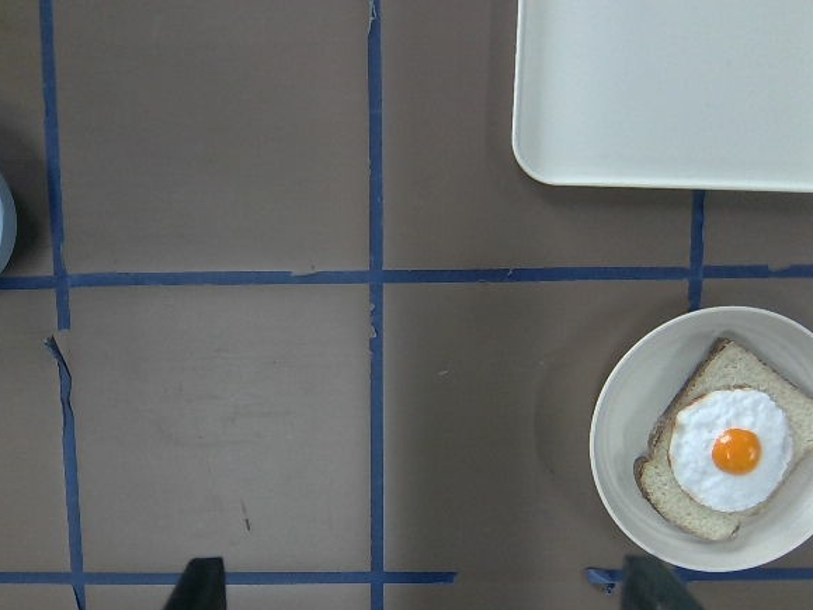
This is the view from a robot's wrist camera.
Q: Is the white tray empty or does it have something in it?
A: The part of the white tray that is in view is empty.
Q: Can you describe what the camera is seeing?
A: The camera looks down on a brown surface marked into a grid with blue tape. A white bowl holding a slice of bread with a fried egg on it is at the lower right, and part of a white tray is at the upper right. The edge of a pale round object shows at the left, and two dark gripper tips show along the bottom.
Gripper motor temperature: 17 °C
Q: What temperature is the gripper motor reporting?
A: The gripper motor is reporting 17 °C.
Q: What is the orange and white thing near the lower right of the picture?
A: A fried egg
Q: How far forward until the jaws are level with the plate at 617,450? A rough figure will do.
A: The plate at 617,450 is 332 millimeters ahead.
